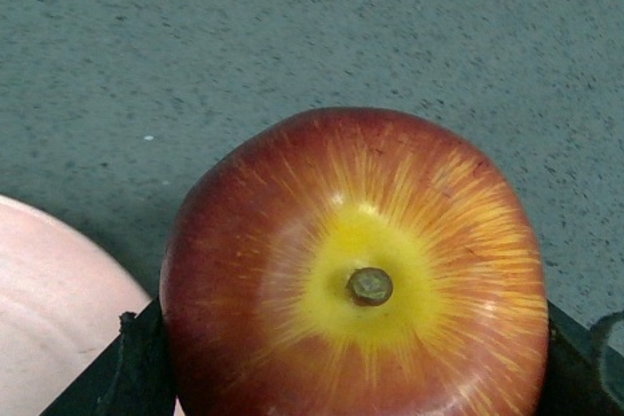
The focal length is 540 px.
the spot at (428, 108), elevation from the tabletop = 0.0 centimetres
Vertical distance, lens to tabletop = 21.3 centimetres
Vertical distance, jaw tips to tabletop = 11.5 centimetres
